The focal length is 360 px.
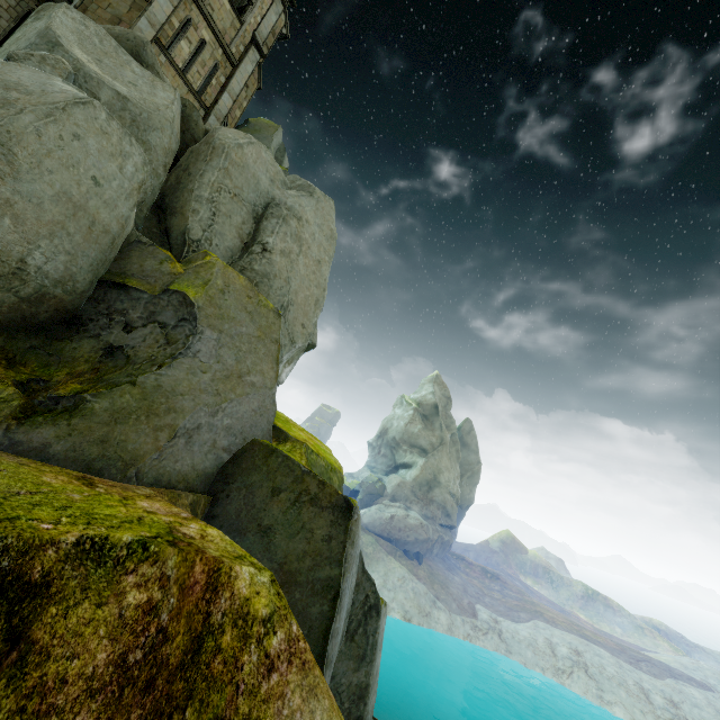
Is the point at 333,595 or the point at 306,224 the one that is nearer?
the point at 333,595

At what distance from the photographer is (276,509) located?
8.71m

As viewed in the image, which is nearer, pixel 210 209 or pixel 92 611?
pixel 92 611

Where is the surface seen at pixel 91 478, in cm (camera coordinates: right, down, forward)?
(-488, 216, 654)

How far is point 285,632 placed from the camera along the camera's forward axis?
496cm

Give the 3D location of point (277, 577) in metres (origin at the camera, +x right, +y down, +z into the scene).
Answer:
(-1.80, 4.73, 7.82)

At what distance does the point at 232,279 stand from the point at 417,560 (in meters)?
43.6

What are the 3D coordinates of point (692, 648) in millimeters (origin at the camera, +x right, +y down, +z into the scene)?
(53213, 46190, 57625)

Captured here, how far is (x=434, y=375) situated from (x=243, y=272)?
56579 millimetres

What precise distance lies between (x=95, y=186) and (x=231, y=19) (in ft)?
56.8

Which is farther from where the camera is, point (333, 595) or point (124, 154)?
point (124, 154)

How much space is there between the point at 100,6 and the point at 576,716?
180 feet

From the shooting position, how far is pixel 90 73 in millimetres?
10242

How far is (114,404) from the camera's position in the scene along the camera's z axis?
7.65m

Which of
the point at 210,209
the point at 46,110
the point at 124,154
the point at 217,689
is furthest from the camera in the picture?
the point at 210,209

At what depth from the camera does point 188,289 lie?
976 cm

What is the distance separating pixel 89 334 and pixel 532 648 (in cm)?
4686

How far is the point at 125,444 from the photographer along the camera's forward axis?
7387mm

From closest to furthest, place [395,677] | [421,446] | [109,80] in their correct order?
[109,80] → [395,677] → [421,446]

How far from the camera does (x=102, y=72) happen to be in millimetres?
10992

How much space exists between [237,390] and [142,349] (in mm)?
2516

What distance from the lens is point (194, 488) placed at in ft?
27.6

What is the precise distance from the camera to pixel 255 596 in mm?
4930
